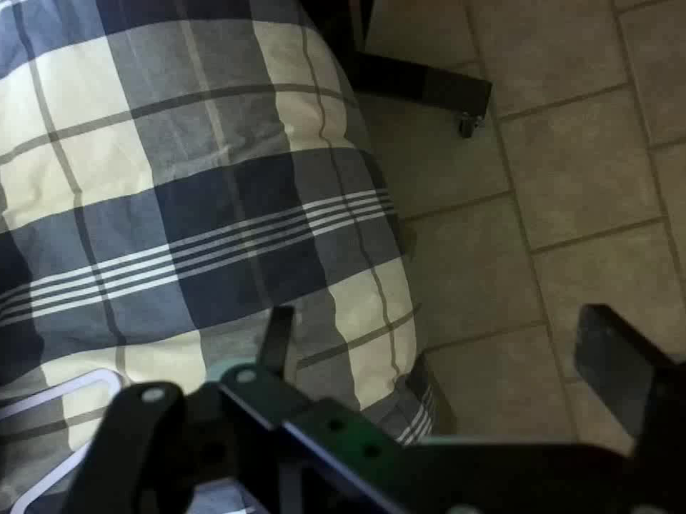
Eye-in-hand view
1. Taking depth into account, what's the distance between the spot at pixel (387,348) and the spot at pixel (391,179)?
0.654 m
2. Measure the spot at pixel (224,462) to the spot at pixel (8,88), straight line.
0.561 m
3. What depth does the camera see the spot at pixel (387,348) at?
0.640 m
4. Estimate the camera's range to the spot at pixel (391,179).
1.222 m
5. By how much does the camera's distance to the spot at pixel (8,88) exceed its distance to the spot at pixel (224,462)?
0.414 m
6. Has the spot at pixel (555,283) got more than 1.7 m of space between it and the camera? (Y/N)
N
